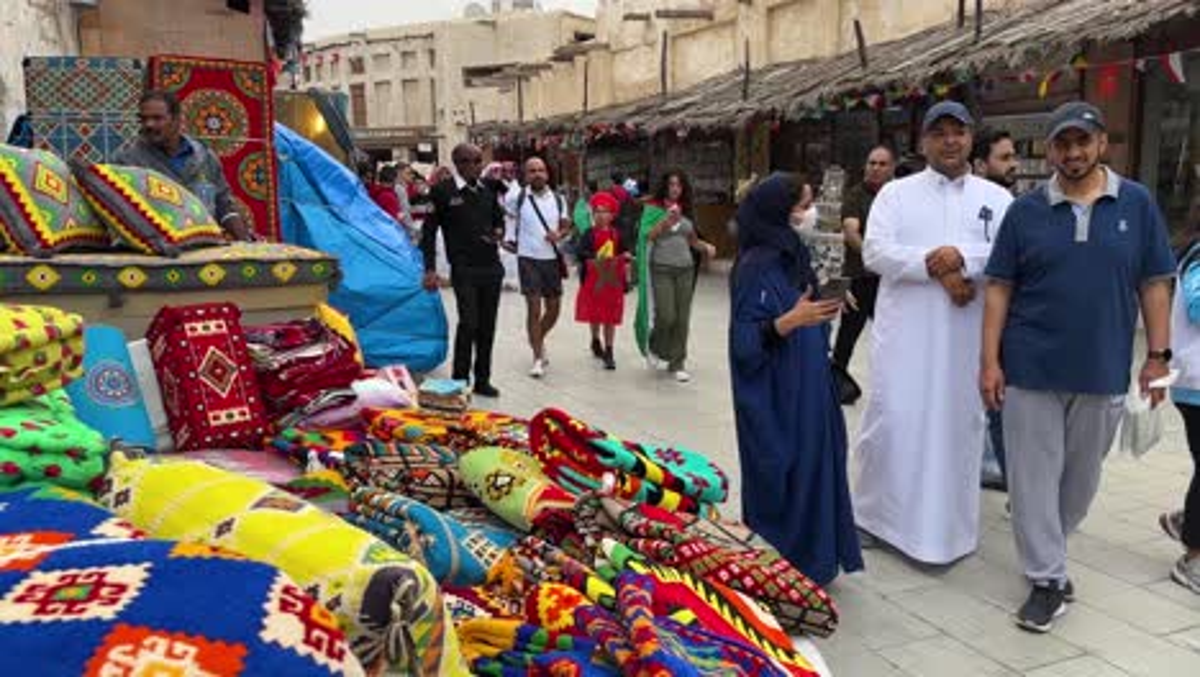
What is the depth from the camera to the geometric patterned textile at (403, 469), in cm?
257.6
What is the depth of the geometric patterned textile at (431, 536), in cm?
216.0
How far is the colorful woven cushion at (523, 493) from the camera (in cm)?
246.1
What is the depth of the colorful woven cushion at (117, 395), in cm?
315.6
